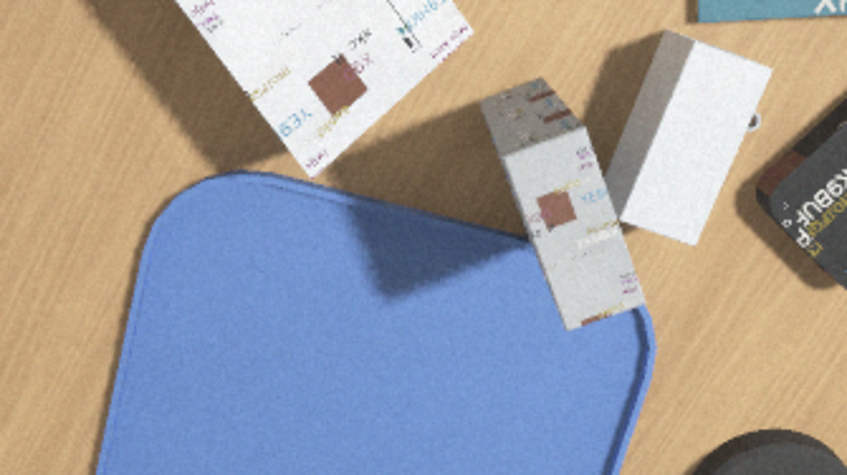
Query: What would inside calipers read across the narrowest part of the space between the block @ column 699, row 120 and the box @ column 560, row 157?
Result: 0.8 centimetres.
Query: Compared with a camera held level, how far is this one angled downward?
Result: 74°.
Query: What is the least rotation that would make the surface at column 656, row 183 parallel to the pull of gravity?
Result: 90°.
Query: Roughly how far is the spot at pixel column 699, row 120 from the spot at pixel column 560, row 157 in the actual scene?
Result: 10.6 centimetres.
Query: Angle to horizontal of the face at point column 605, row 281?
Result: 0°.
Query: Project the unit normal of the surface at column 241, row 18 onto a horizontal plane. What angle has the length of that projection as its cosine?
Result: 45°.
